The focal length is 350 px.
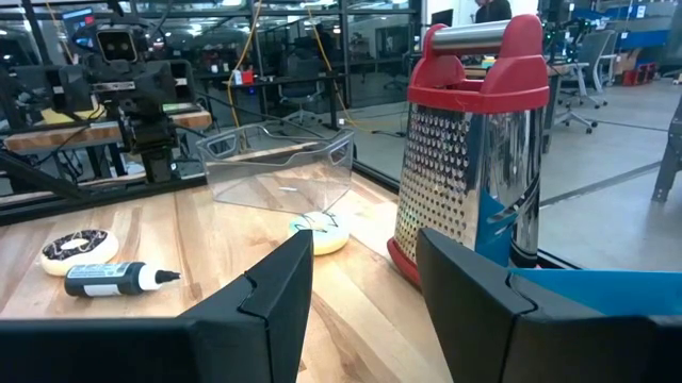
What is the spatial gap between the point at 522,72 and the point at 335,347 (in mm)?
268

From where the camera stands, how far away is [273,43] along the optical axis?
4.19 meters

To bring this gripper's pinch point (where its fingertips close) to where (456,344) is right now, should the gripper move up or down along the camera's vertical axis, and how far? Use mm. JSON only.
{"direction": "down", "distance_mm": 17}

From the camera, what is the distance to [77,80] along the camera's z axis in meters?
0.44

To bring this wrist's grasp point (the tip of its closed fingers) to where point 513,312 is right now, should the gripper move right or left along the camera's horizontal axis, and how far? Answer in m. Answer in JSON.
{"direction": "right", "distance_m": 0.019}

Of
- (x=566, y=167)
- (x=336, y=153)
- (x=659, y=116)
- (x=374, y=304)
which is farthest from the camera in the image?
(x=659, y=116)

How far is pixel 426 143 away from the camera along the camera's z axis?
0.32 meters

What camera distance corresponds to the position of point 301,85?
438.1 centimetres

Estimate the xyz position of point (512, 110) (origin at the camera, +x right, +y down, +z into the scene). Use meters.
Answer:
(0.129, -0.061, 0.261)

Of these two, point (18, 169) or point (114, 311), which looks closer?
point (114, 311)

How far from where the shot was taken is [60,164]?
4.640ft

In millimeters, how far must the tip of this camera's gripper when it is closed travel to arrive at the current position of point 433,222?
235

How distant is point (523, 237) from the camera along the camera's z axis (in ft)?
1.00

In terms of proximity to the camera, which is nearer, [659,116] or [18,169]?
[18,169]

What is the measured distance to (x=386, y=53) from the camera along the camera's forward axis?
473.0 cm

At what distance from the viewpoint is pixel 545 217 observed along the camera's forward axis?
7.383ft

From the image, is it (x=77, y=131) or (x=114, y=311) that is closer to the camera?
(x=114, y=311)

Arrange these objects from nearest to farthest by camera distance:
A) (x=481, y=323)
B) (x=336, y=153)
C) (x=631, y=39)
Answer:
1. (x=481, y=323)
2. (x=336, y=153)
3. (x=631, y=39)

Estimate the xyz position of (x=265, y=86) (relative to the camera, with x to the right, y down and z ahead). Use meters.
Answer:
(-0.919, -1.290, 4.275)

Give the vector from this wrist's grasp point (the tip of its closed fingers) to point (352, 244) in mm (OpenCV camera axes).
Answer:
(5, 52, 354)

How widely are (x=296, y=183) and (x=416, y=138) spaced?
25.4 centimetres

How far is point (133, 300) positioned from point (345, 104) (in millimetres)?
4604

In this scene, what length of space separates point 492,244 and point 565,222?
2.29 meters

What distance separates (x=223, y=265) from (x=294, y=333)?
0.38m

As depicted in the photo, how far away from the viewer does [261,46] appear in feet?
13.66

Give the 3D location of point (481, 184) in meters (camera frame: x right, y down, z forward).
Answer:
(0.114, -0.005, 0.281)

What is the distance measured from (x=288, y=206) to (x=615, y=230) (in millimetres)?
2283
